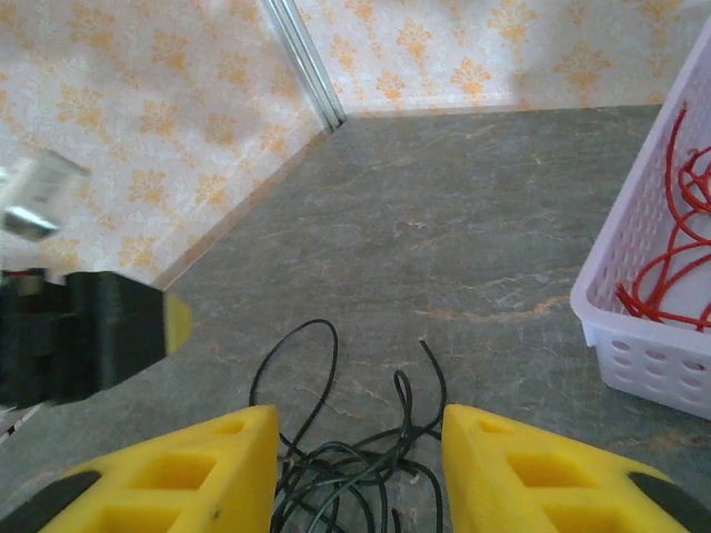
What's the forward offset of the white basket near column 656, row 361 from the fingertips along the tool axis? About 9.8 cm along the axis.
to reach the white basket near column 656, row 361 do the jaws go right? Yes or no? Yes.
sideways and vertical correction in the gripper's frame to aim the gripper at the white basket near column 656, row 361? Shift 14.3 cm right and 6.1 cm down.
